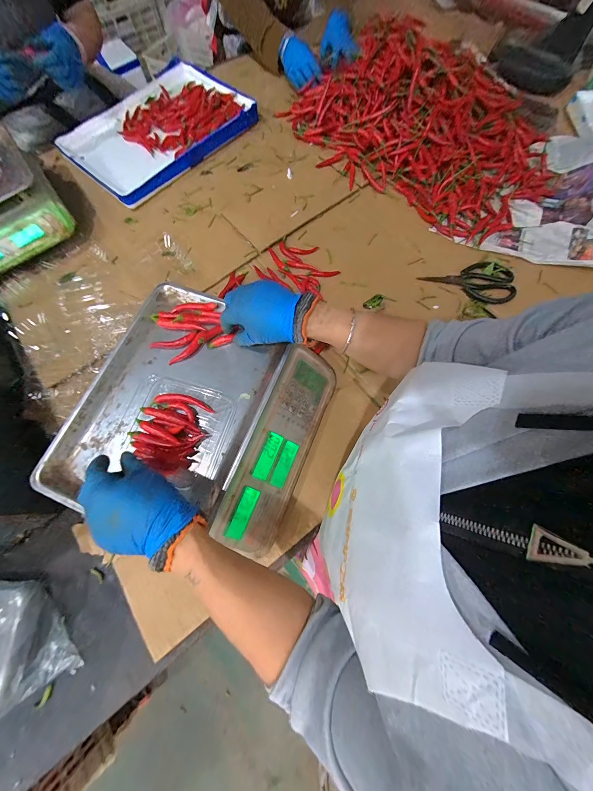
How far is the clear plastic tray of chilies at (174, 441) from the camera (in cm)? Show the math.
Edges: (205, 389), (205, 510)
True size ≈ 16.2 cm
Size in pixels = 510 - 389 = 121 px
Focal length ≈ 290 px
Depth = focal length · true size / size in pixels = 290 · 16.2 / 121 = 38.8 cm
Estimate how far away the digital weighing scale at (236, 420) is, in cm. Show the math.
Edges: (190, 290), (79, 511)
True size ≈ 38.1 cm
Size in pixels = √((190 - 79)² + (511 - 290)²) = 247 px
Depth = focal length · true size / size in pixels = 290 · 38.1 / 247 = 44.7 cm
